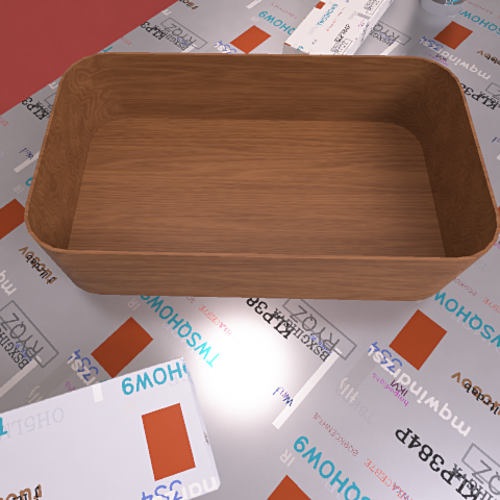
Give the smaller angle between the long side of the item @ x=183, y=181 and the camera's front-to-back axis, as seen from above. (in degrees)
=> 86
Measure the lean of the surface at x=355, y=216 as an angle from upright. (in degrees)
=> 90
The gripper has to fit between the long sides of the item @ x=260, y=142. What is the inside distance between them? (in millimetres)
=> 211
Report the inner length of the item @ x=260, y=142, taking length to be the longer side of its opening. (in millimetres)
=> 366
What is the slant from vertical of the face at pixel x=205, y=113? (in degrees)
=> 0
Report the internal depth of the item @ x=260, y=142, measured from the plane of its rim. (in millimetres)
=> 86
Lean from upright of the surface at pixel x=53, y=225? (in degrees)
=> 0
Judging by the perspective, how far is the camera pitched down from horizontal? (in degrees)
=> 64
